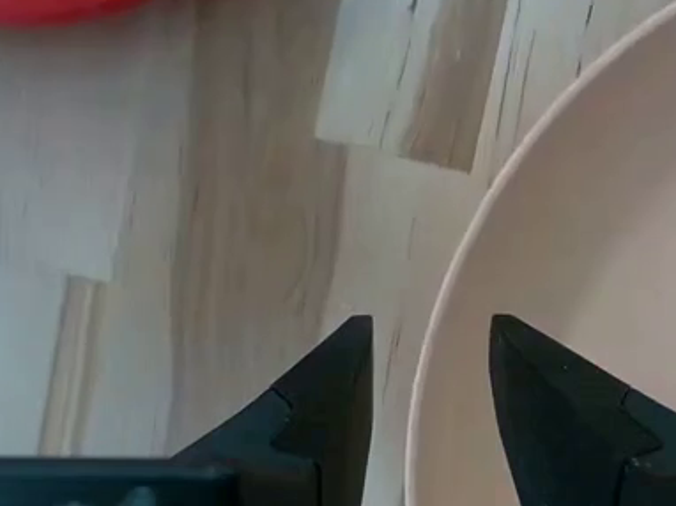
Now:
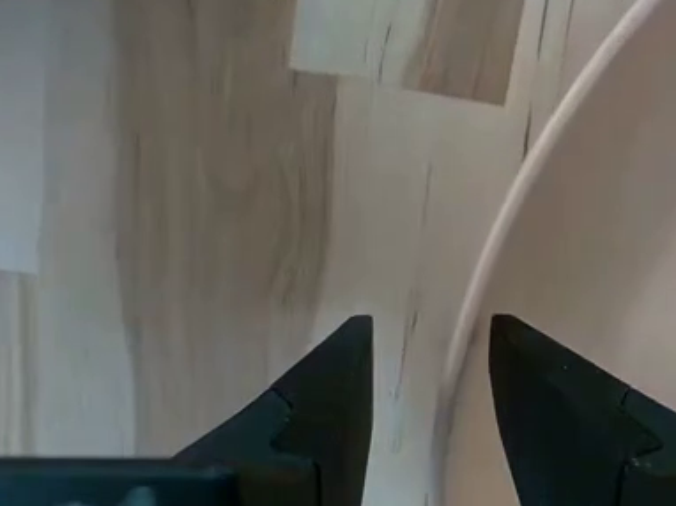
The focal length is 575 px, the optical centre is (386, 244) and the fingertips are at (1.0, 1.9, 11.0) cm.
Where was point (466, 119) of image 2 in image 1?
[442, 182]
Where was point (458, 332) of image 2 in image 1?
[426, 344]
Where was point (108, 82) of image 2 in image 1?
[181, 142]
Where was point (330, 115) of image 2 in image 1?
[342, 176]
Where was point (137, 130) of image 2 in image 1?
[197, 177]
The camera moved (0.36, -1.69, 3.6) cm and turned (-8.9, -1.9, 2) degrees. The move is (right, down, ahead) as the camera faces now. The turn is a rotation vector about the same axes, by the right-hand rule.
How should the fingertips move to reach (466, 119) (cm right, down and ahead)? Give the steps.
In image 1: (442, 182)
Lens distortion: small
Corrected for the turn = (442, 182) rotated by (8.9, 1.9, -2) degrees = (459, 87)
Shift in y = 87 - 119 = -32 px
Pixels from centre = 87 - 244 = -157 px
Depth = (focal length * move down - pixels from centre * move ahead) / shift = (575 * (-1.69) - (-157) * 3.6) / (-32) = (-971.75 - (-565.2)) / (-32) = -406.55 / (-32) = 12.7 cm
Right of the camera = (x - centre x) * depth / focal length = (466 - 386) * 12.7 / 575 = 1.8 cm
Down from the camera = (y - centre y) * depth / focal length = (119 - 244) * 12.7 / 575 = -2.8 cm
Offset = (right, down, depth) - fingertips = (1.8, -2.8, 12.7) - (1.0, 1.9, 11.0) = (0.8, -4.7, 1.7) cm
Would the fingertips close on that exact spot? no
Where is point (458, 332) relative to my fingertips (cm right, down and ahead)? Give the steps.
In image 1: (426, 344)
Lens distortion: small
Corrected for the turn = (426, 344) rotated by (8.9, 1.9, -2) degrees = (446, 252)
Shift in y = 252 - 332 = -80 px
Pixels from centre = 252 - 244 = 8 px
Depth = (focal length * move down - pixels from centre * move ahead) / shift = (575 * (-1.69) - 8 * 3.6) / (-80) = (-971.75 - 28.8) / (-80) = -1000.55 / (-80) = 12.5 cm
Right of the camera = (x - centre x) * depth / focal length = (458 - 386) * 12.5 / 575 = 1.6 cm
Down from the camera = (y - centre y) * depth / focal length = (332 - 244) * 12.5 / 575 = 1.9 cm
Offset = (right, down, depth) - fingertips = (1.6, 1.9, 12.5) - (1.0, 1.9, 11.0) = (0.6, 0.0, 1.5) cm
Would the fingertips close on that exact spot? maybe
